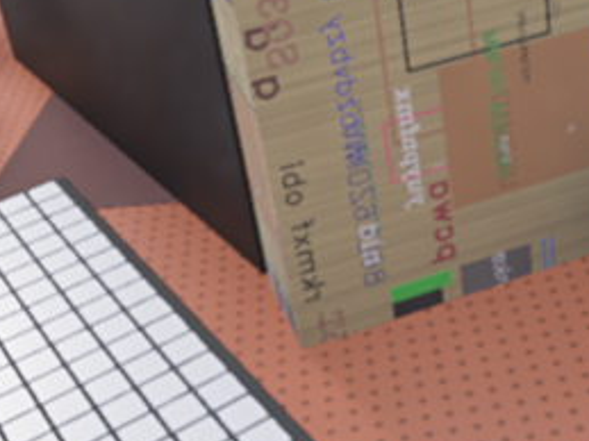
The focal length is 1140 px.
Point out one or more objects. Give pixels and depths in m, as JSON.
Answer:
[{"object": "keyboard", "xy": [73, 401], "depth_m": 0.519}]

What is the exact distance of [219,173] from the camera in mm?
599

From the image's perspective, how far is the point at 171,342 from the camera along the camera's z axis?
54.6cm

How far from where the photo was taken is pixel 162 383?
1.703ft

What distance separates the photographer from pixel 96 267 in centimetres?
60.6

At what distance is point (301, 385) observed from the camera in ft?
1.734

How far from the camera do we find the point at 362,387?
0.520 m

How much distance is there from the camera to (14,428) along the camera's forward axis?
20.12 inches
